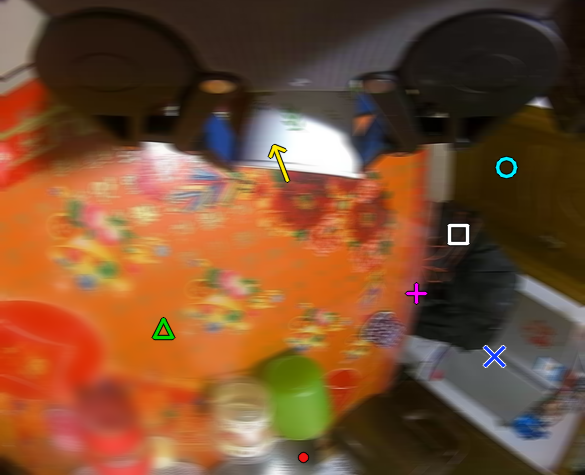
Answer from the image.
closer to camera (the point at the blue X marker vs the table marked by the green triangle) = the table marked by the green triangle
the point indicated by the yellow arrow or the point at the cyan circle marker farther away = the point at the cyan circle marker
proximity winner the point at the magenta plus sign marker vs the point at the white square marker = the point at the magenta plus sign marker
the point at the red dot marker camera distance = 14.2 in
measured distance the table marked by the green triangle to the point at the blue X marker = 58.1 in
